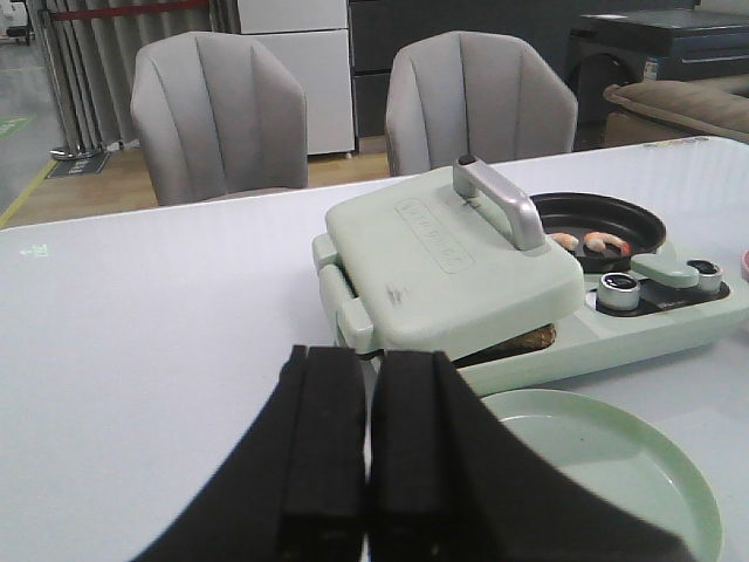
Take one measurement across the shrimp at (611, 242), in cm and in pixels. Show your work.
True size ~ 4.4 cm
Opposite edges: (584, 240), (628, 244)
Size in the image = sqrt((628 - 584)**2 + (244 - 240)**2) = 44 px
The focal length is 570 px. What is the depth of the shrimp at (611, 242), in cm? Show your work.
Distance from the camera = focal length * true size / size in the image = 570 * 4.4 / 44 = 57.0 cm
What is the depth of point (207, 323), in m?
0.611
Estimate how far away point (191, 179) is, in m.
1.698
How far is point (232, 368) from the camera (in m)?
0.541
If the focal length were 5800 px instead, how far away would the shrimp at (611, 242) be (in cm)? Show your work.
Distance from the camera = focal length * true size / size in the image = 5800 * 4.4 / 44 = 580.0 cm
